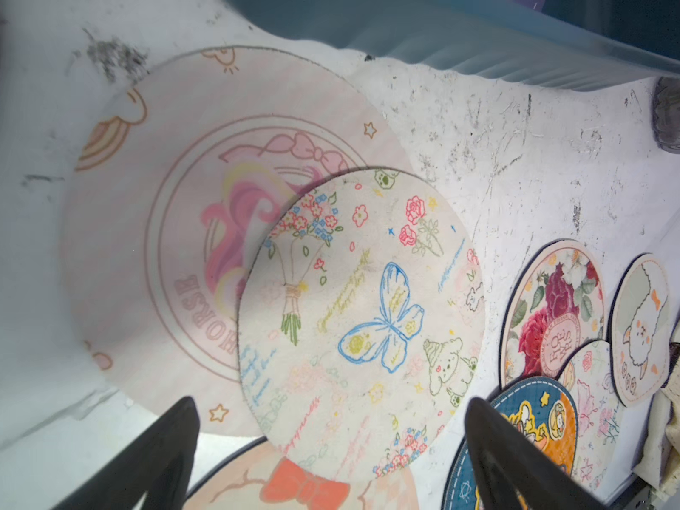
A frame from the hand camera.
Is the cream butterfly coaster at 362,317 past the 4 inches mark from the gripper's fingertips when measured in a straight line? No.
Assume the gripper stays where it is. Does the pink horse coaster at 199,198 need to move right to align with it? Yes.
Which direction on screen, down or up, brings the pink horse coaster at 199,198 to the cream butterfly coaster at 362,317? down
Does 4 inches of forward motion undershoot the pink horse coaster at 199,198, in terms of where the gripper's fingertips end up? No.
